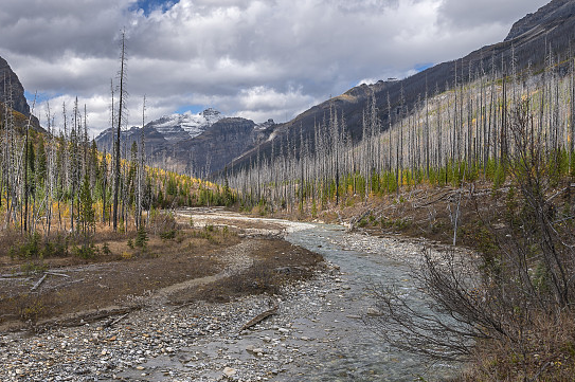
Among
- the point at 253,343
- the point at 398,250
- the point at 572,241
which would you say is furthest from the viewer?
the point at 398,250

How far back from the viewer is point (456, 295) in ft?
23.7

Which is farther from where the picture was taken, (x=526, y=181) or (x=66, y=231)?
(x=66, y=231)

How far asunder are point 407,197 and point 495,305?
129 feet

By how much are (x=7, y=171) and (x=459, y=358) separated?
138ft

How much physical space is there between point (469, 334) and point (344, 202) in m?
56.6

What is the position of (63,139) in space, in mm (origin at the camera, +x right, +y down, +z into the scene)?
(-28773, -6627, 46585)

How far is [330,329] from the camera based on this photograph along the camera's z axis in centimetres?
1259

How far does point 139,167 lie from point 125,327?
35006 millimetres

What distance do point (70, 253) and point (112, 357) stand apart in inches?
672

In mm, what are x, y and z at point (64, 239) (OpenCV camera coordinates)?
(-17356, 3770, 27662)

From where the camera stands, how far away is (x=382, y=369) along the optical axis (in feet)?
31.1

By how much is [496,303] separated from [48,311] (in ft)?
43.3

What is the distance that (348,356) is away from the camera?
34.1 feet

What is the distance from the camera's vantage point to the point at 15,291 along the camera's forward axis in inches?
573

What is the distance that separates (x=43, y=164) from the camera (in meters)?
54.4

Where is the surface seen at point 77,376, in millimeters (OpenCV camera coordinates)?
(-4994, 4417, 8280)

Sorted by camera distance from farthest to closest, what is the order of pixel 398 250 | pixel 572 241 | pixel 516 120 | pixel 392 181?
pixel 392 181, pixel 398 250, pixel 572 241, pixel 516 120

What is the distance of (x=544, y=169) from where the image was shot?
7.10 m

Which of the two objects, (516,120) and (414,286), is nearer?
(516,120)

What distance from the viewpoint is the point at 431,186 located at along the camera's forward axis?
46.4 metres

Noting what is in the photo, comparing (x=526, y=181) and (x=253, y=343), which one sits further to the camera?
(x=253, y=343)

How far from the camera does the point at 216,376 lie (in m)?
8.92
